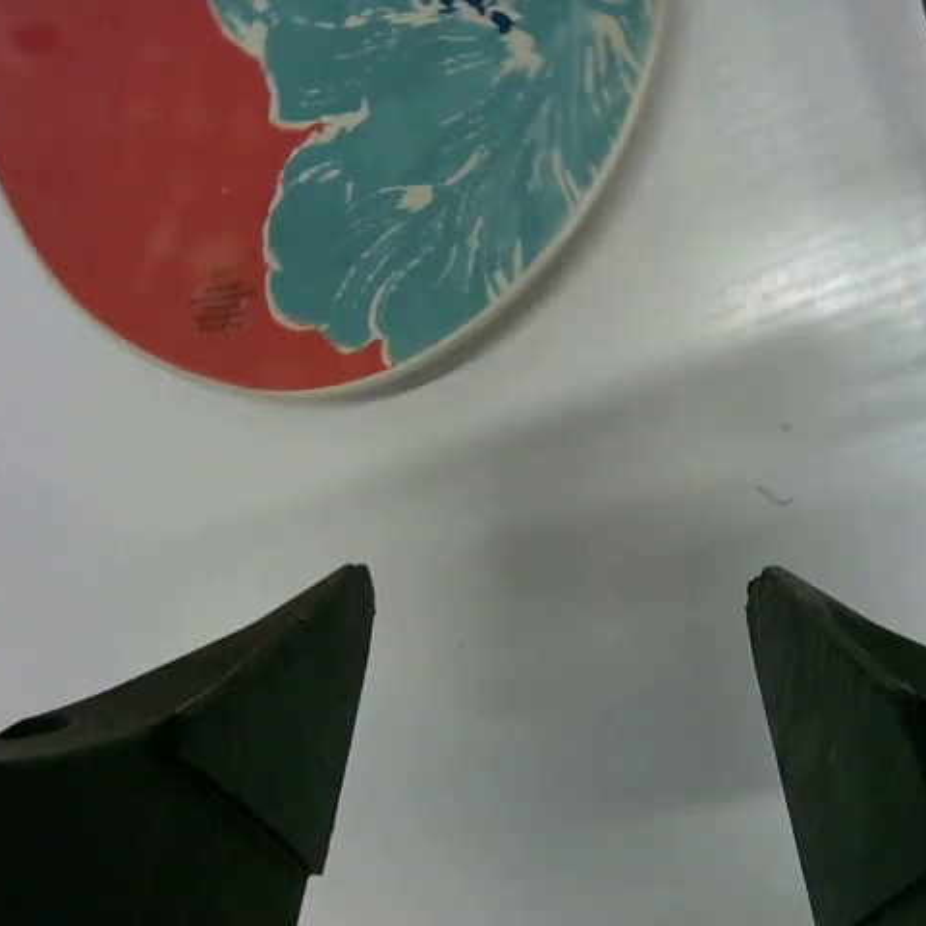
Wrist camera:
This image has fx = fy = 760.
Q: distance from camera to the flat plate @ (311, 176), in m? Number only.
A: 0.213
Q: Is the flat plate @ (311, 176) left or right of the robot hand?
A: left
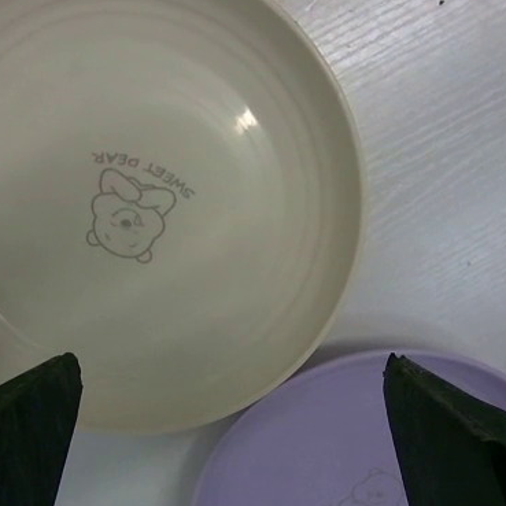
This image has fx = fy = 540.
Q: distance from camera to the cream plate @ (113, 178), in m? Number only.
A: 0.231
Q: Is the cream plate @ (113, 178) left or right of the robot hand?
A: left
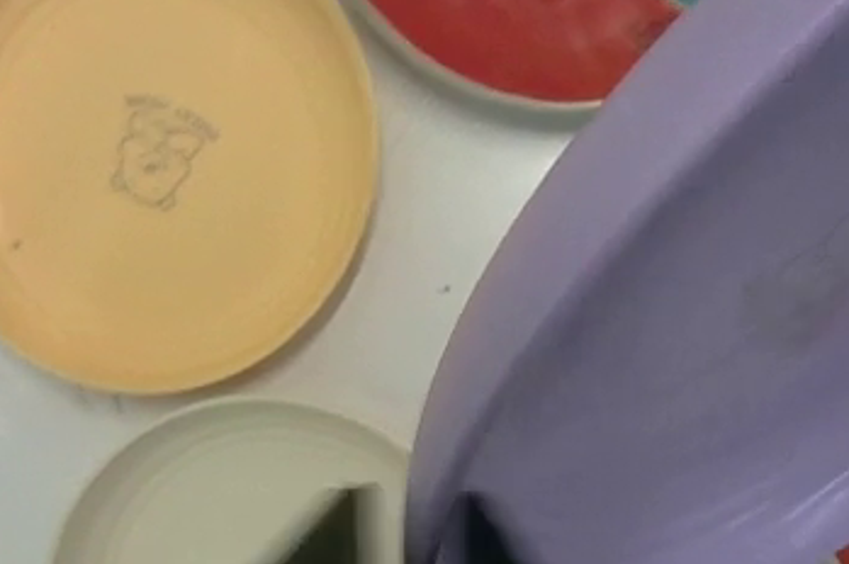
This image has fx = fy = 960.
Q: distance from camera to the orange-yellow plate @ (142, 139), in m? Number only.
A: 0.405
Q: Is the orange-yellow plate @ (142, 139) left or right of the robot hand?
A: left
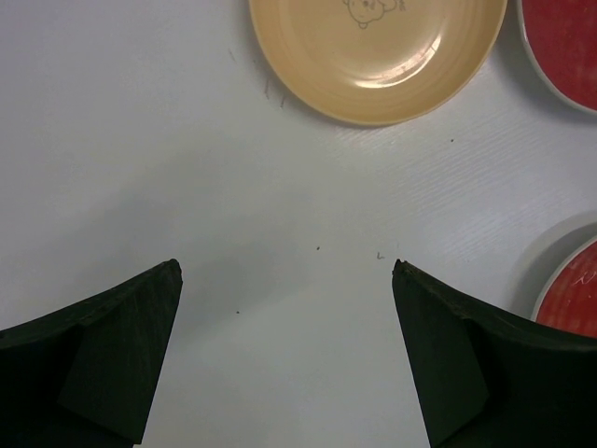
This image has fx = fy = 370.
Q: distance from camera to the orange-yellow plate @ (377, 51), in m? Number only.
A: 0.304
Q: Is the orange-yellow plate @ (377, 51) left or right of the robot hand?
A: right
